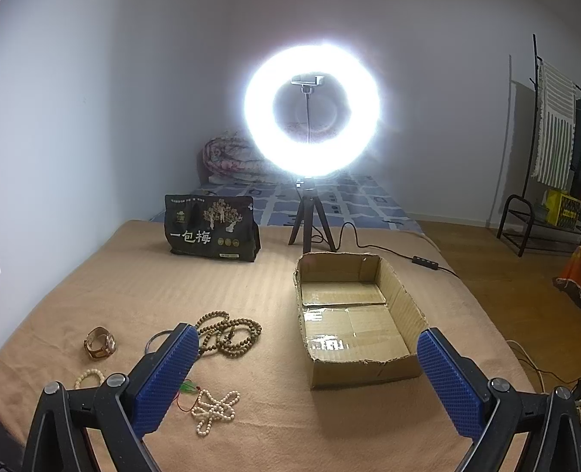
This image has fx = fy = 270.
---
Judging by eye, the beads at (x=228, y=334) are 38.4 cm from the camera.
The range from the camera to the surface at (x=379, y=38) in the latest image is 133.1 cm.
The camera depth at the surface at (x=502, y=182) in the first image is 163.6 cm.
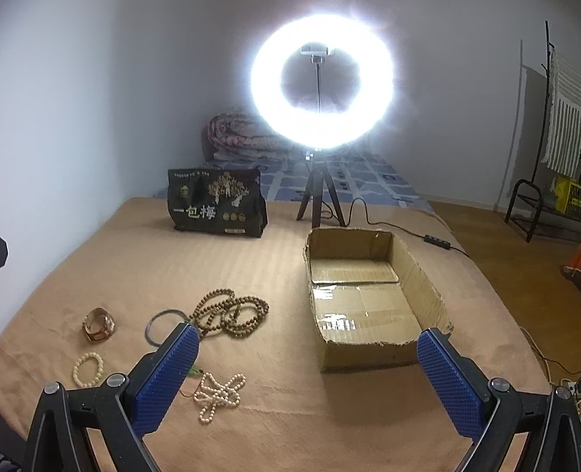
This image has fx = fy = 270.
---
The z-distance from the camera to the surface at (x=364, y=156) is 155.2 cm.
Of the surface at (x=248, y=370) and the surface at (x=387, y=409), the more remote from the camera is the surface at (x=248, y=370).
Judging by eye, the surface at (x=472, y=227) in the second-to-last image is 180.5 cm from the camera.
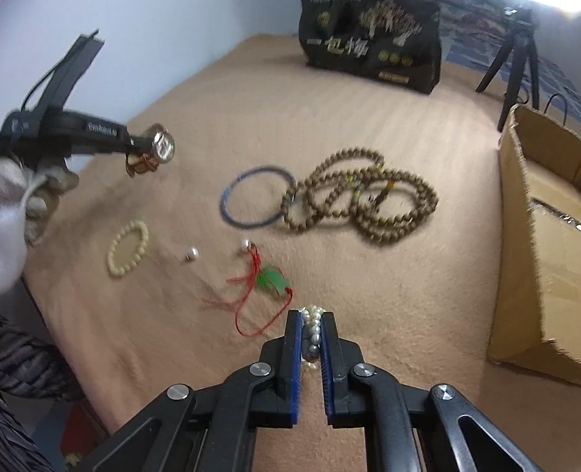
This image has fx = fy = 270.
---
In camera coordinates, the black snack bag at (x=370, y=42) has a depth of 30.5 cm.
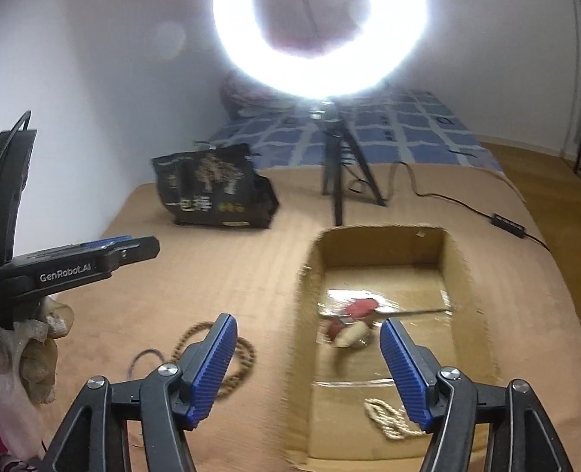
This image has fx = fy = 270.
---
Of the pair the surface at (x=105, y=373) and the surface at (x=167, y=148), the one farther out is the surface at (x=167, y=148).
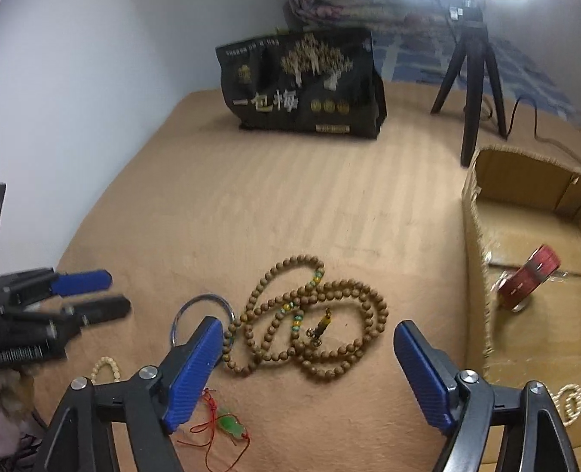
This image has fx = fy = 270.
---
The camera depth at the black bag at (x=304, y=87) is 30.4 cm.
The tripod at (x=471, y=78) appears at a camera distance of 20.3 cm.
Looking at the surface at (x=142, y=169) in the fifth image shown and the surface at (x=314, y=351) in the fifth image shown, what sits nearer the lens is the surface at (x=314, y=351) in the fifth image shown.
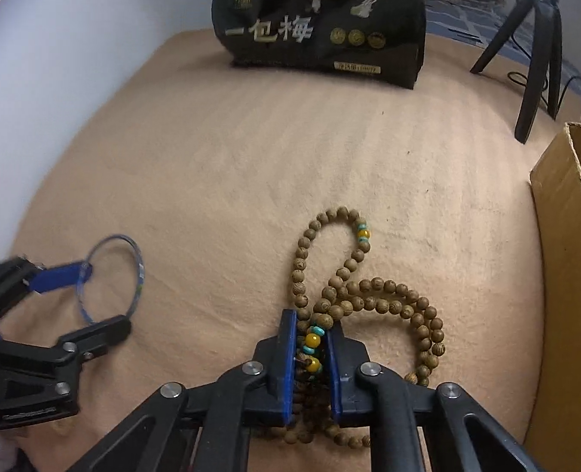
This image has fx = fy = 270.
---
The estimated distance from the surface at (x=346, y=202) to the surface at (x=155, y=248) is 12.9 cm.
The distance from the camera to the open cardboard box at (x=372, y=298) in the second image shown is 39.5 cm.
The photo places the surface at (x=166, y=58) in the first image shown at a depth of 81.1 cm.
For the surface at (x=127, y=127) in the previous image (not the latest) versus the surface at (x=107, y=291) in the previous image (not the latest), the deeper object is the surface at (x=127, y=127) in the previous image (not the latest).
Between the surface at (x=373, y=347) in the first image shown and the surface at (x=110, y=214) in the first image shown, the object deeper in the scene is the surface at (x=110, y=214) in the first image shown.
